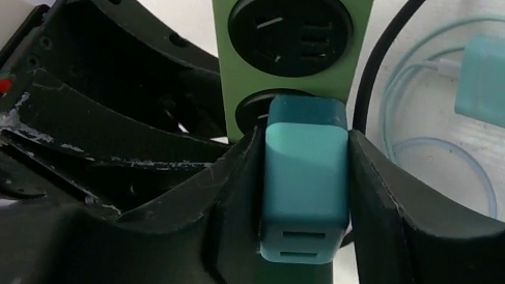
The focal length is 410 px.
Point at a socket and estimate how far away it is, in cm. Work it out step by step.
Position in the image: (290, 27)
Endpoints: (228, 29), (352, 29)
Apparent size = 352 - 228 = 124 px
Actual size: about 3.5 cm
Distance from the camera = focal length * actual size / apparent size = 410 * 3.5 / 124 = 11.6 cm
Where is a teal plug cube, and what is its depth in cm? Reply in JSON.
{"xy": [306, 208], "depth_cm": 11.7}
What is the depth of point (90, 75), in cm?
16.6
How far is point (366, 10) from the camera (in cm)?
11.5
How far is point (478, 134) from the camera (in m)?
0.231
